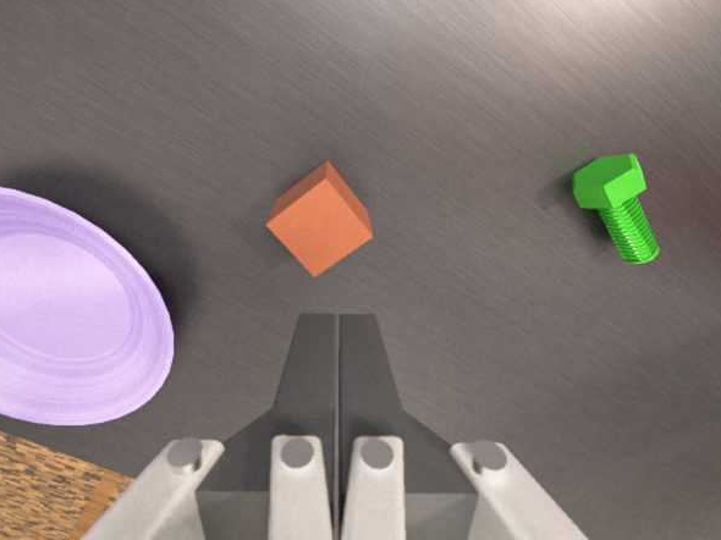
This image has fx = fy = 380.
how far left-right is the plate near (48,312) relative to the hand
I need it in inches. No need to be exact. -> 6 inches to the left.
left/right + up/down from the tool axis to pixel (171,22)
I need it in inches. No need to be exact. -> 3 inches to the left, then 3 inches up.
Are the gripper fingertips closer than 10 inches to the bolt near (612,192)? Yes or no? -> Yes.
Does the end effector need a leftward or rightward shift to align with pixel (702,54)? -> Right.
Given the gripper's current pointing direction, how far ahead of the fingertips is the cube near (320,220)? I need it in inches. No need to be exact. -> 3 inches.
